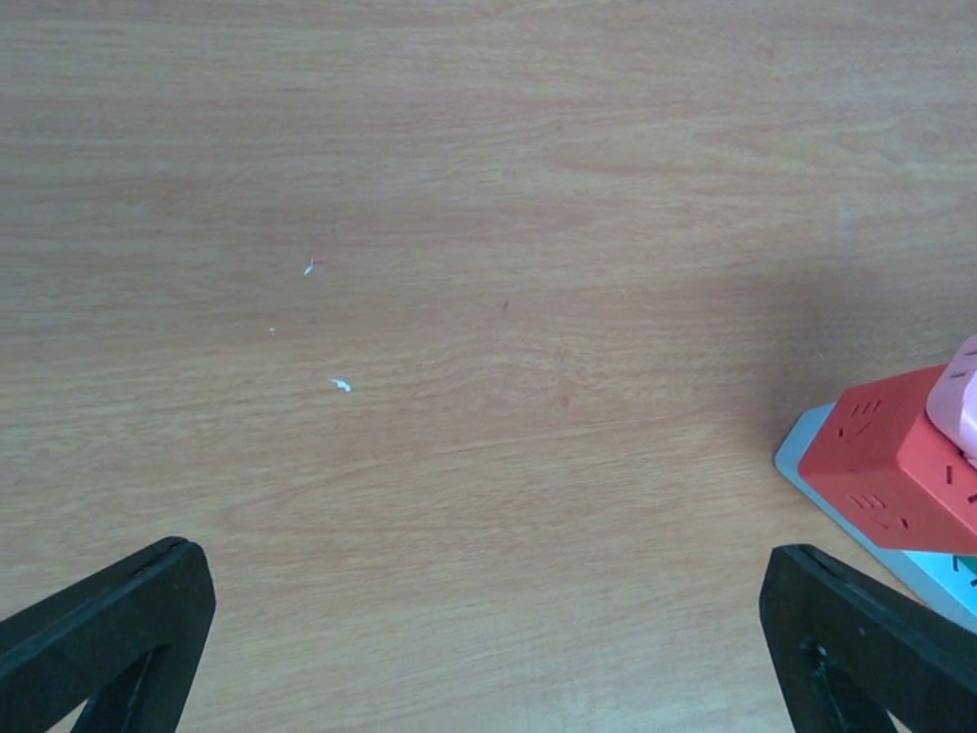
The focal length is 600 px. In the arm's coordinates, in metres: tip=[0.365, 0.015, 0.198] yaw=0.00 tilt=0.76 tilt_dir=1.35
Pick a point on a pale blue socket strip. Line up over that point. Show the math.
Pale blue socket strip: pixel (944, 584)
Spot straight below the gripper: (405, 550)
Gap right in the image ≈ 0.257 m
Gap up in the image ≈ -0.013 m
Image right, in the arm's axes = (cos(yaw), sin(yaw)) = (cos(0.00), sin(0.00)) = (1.000, 0.000)
Image up, in the arm's axes = (-sin(yaw), cos(yaw)) = (0.000, 1.000)
Move = gap right * image right + gap up * image up = 0.257 * (1.000, 0.000) + (-0.013) * (0.000, 1.000) = (0.257, -0.013) m
Goal = tip + move = (0.365, 0.015) + (0.257, -0.013) = (0.622, 0.002) m
Length of the move = sqrt(0.257^2 + (-0.013)^2) = 0.257 m
Lined up already (within 0.02 m)? 0.257 >= 0.02, so no
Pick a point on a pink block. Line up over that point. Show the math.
Pink block: pixel (951, 405)
Spot straight below the gripper: (405, 550)
Gap right in the image ≈ 0.199 m
Gap up in the image ≈ 0.056 m
Image right, in the arm's axes = (cos(yaw), sin(yaw)) = (cos(0.00), sin(0.00)) = (1.000, 0.000)
Image up, in the arm's axes = (-sin(yaw), cos(yaw)) = (0.000, 1.000)
Move = gap right * image right + gap up * image up = 0.199 * (1.000, 0.000) + 0.056 * (0.000, 1.000) = (0.199, 0.056) m
Goal = tip + move = (0.365, 0.015) + (0.199, 0.056) = (0.564, 0.071) m
Length of the move = sqrt(0.199^2 + 0.056^2) = 0.207 m
Lined up already (within 0.02 m)? 0.207 >= 0.02, so no
